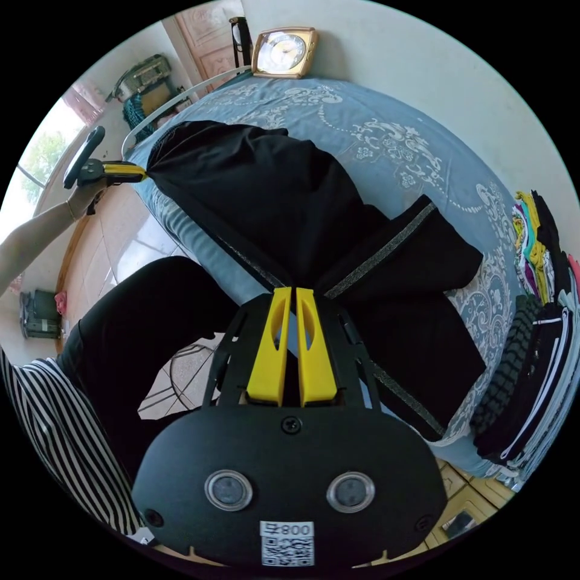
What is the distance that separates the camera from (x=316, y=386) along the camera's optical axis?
2.47 inches

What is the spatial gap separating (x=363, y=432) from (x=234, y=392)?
4.9 centimetres

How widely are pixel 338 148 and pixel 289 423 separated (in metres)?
0.467

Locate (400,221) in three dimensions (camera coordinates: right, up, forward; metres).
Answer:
(0.182, 0.123, 0.235)

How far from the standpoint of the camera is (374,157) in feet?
0.926

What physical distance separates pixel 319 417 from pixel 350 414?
1.0 cm

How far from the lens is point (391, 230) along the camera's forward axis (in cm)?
22.7

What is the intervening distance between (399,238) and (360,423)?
0.265m

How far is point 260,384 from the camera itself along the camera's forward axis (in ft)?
0.203

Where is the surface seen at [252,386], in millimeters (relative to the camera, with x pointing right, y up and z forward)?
(-16, -36, 61)

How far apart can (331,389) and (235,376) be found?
0.040 m

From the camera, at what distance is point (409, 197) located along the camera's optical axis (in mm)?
256

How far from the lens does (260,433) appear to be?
0.042m

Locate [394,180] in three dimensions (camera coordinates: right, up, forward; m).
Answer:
(0.213, 0.234, 0.265)

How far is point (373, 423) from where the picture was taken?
0.143 feet

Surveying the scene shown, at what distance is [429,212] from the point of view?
23.5cm

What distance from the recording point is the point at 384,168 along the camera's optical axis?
10.81 inches

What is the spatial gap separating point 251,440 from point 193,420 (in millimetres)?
21
